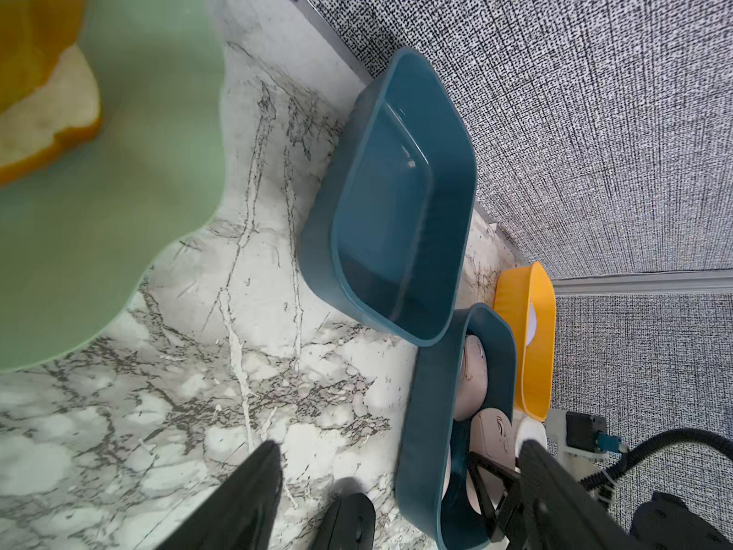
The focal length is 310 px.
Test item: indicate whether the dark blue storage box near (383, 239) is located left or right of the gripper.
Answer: left
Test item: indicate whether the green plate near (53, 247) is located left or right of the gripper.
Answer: left
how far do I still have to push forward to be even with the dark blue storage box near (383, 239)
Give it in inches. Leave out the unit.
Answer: 9.8
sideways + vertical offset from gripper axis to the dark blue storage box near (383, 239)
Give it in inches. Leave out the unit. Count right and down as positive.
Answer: -0.4, 0.9
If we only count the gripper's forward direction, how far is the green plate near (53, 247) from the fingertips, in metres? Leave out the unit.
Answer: 0.064
